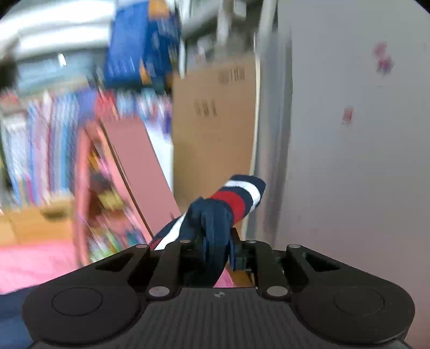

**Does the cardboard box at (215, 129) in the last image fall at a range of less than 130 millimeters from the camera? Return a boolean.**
false

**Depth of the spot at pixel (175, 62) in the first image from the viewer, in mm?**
roughly 365 millimeters

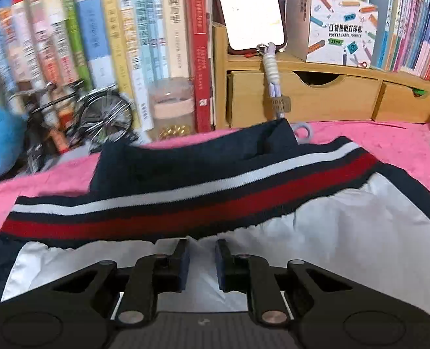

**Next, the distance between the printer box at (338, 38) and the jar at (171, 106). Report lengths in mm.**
roughly 219 millimeters

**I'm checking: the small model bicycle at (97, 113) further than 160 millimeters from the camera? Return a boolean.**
true

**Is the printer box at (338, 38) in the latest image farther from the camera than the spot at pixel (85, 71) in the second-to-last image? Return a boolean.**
false

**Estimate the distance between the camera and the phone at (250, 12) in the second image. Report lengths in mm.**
roughly 225 millimeters

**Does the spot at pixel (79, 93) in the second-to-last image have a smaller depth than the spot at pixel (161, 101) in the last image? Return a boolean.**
false

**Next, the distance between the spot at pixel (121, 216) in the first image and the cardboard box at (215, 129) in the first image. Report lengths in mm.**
roughly 168 millimeters

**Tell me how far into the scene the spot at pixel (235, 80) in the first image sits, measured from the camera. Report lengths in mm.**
roughly 236 millimeters

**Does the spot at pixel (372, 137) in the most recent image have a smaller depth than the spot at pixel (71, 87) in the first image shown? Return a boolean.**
true

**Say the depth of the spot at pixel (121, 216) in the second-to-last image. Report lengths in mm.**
roughly 228 millimeters

